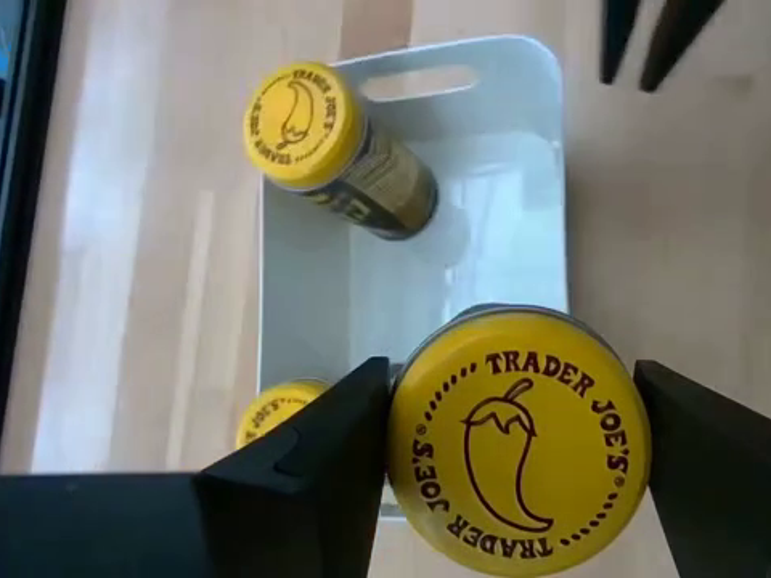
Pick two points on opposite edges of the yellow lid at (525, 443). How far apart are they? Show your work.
Physical size: about 4.4 cm
Opposite edges: (389, 443), (649, 443)
Size in pixels = 649 - 389 = 260 px
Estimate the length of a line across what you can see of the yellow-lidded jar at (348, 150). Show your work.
Physical size: about 4.0 cm
Opposite edges: (302, 193), (376, 124)
Size in pixels = sqrt((376 - 302)^2 + (193 - 124)^2) = 101 px
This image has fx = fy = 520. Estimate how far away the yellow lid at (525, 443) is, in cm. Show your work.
Depth = focal length * physical size / size in pixels = 520 * 4.4 / 260 = 8.8 cm
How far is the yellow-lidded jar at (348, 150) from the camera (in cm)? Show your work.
Depth = focal length * physical size / size in pixels = 520 * 4.0 / 101 = 20.6 cm
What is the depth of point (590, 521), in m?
0.088
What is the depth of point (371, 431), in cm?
8.3
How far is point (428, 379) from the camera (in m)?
0.088
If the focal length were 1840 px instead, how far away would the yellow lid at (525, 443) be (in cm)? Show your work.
Depth = focal length * physical size / size in pixels = 1840 * 4.4 / 260 = 31.1 cm
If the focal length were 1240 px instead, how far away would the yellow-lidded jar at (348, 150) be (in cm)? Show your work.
Depth = focal length * physical size / size in pixels = 1240 * 4.0 / 101 = 49.1 cm
